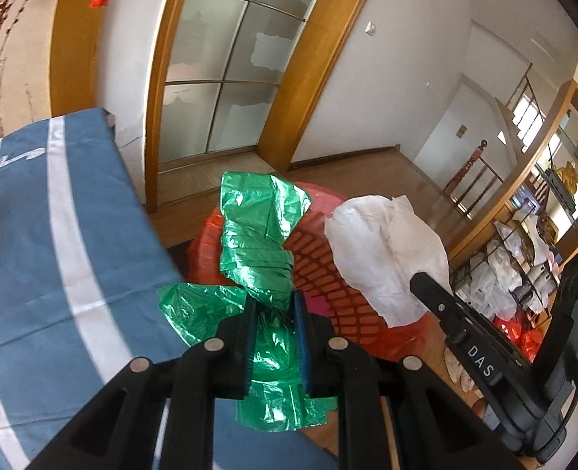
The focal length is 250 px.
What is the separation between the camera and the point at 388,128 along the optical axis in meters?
2.580

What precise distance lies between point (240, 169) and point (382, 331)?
1.487 metres

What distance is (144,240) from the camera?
0.182m

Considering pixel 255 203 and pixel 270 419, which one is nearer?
pixel 270 419

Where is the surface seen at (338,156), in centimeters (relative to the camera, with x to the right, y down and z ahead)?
(48.0, -74.9, 223.6)

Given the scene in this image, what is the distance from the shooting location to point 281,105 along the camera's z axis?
1474 millimetres

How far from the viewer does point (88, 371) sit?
99 mm

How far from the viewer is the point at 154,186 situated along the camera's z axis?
3.249ft

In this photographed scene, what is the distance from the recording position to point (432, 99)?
9.562 feet

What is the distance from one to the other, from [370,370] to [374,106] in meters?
2.380

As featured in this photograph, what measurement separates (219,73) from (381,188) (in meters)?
1.817

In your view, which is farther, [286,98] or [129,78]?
[286,98]

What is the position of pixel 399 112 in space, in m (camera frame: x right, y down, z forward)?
(1.337, -1.458, 2.451)

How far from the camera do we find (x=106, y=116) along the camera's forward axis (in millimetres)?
290

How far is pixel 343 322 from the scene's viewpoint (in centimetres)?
40.2

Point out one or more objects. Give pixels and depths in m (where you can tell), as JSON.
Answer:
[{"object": "blue striped bench", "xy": [58, 233]}, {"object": "red basket", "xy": [317, 269], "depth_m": 0.431}, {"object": "crumpled green plastic bag", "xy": [257, 233], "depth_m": 0.119}]

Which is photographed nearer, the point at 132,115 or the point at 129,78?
the point at 129,78

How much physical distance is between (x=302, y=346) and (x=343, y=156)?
242.7cm
